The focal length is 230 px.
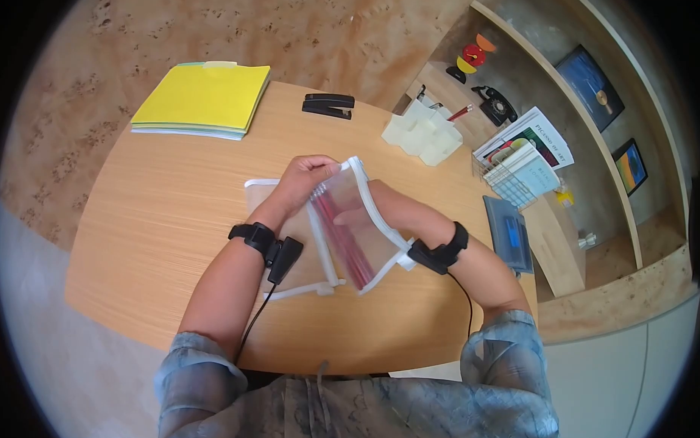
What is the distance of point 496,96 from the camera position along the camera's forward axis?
2.891 feet

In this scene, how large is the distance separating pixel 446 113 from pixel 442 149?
0.312ft

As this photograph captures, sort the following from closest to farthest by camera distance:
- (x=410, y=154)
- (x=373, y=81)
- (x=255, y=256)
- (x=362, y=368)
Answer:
1. (x=255, y=256)
2. (x=362, y=368)
3. (x=410, y=154)
4. (x=373, y=81)

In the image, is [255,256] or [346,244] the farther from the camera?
[346,244]

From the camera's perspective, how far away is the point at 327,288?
34.1 centimetres

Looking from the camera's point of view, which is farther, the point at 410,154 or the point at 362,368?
the point at 410,154

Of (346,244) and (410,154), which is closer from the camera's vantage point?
(346,244)

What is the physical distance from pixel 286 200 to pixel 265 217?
0.039m

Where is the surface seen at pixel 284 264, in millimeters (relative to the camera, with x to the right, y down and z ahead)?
(-95, 65, 323)

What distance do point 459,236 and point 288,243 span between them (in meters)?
0.242

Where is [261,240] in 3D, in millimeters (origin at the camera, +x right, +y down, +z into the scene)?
(-122, 29, 304)

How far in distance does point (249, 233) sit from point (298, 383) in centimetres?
21.2

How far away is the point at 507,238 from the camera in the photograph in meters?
0.548

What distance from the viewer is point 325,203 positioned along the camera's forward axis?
38.8cm

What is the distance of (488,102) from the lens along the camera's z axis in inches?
34.48

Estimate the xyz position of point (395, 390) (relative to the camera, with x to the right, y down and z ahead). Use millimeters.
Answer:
(59, 221, 238)

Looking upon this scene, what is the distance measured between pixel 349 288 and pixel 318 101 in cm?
41.1

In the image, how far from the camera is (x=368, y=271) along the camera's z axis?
0.377m

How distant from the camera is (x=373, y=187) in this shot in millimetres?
336

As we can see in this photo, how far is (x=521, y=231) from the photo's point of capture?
1.890 ft

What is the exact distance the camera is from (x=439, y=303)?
0.412m

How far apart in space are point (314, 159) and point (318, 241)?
5.21 inches

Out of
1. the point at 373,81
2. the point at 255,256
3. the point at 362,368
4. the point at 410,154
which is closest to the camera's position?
the point at 255,256
